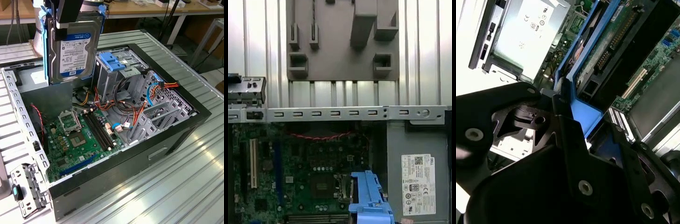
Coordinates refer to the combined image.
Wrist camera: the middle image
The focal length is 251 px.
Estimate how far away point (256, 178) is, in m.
0.43
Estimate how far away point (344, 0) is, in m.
0.45
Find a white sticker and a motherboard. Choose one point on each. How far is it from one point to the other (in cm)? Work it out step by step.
White sticker: at (418, 183), depth ~ 31.6 cm
Motherboard: at (309, 177), depth ~ 45.0 cm
Gap across the image ~ 16.1 cm
Depth gap = 45.0 - 31.6 = 13.4 cm
Distance = sqrt(gap across the image**2 + depth gap**2) = sqrt(16.1**2 + 13.4**2) = 20.9 cm
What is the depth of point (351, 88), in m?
0.47
